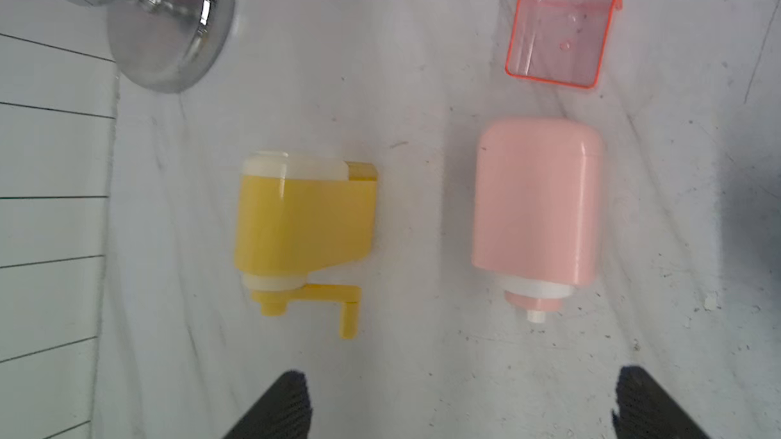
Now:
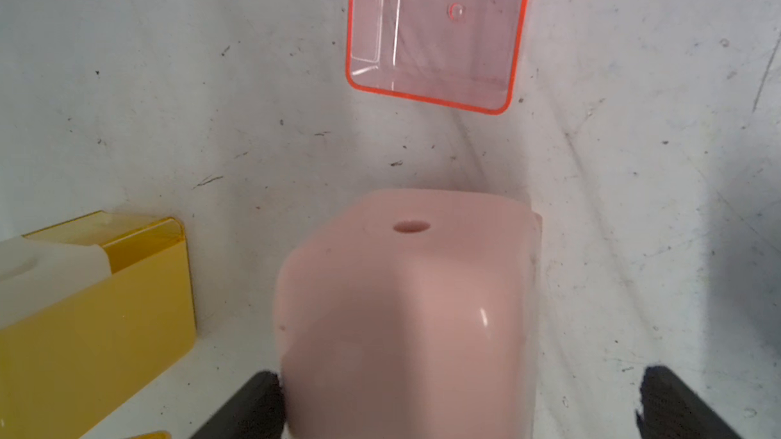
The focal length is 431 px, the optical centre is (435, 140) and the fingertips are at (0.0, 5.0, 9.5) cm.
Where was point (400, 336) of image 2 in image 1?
[537, 153]
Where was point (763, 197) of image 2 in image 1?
[754, 155]
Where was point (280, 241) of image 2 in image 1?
[438, 184]
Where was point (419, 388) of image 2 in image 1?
[544, 180]
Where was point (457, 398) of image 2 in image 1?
[562, 185]
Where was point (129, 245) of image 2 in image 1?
[356, 167]
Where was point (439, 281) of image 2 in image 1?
[558, 132]
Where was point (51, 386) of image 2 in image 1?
[311, 227]
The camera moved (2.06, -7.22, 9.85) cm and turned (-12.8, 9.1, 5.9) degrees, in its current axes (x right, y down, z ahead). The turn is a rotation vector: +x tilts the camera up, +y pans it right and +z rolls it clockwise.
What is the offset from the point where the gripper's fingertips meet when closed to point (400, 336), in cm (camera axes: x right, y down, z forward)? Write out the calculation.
Match in image 1: (537, 153)
Lens distortion: small
Without the rotation = (537, 153) rotated by (12.8, -9.1, -5.9) degrees = (464, 49)
Disparity in y = 49 - 336 = -287 px
Pixels from centre = 49 - 140 = -91 px
Depth = (focal length * move down - pixels from centre * move ahead) / disparity = (431 * (-7.22) - (-91) * 9.85) / (-287) = (-3111.82 - (-896.35)) / (-287) = -2215.47 / (-287) = 7.7 cm
Right of the camera: about -0.6 cm
Down from the camera: about 3.3 cm
Offset = (right, down, depth) - fingertips = (-0.6, 3.3, 7.7) - (0.0, 5.0, 9.5) = (-0.6, -1.7, -1.8) cm
Between the fingers? no
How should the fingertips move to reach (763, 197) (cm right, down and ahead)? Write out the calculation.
Match in image 1: (754, 155)
Lens distortion: small
Without the rotation = (754, 155) rotated by (12.8, -9.1, -5.9) degrees = (660, 33)
Disparity in y = 33 - 197 = -164 px
Pixels from centre = 33 - 140 = -107 px
Depth = (focal length * move down - pixels from centre * move ahead) / disparity = (431 * (-7.22) - (-107) * 9.85) / (-164) = (-3111.82 - (-1053.95)) / (-164) = -2057.87 / (-164) = 12.5 cm
Right of the camera: about 9.5 cm
Down from the camera: about 1.5 cm
Offset = (right, down, depth) - fingertips = (9.5, 1.5, 12.5) - (0.0, 5.0, 9.5) = (9.5, -3.5, 3.0) cm
Between the fingers? no
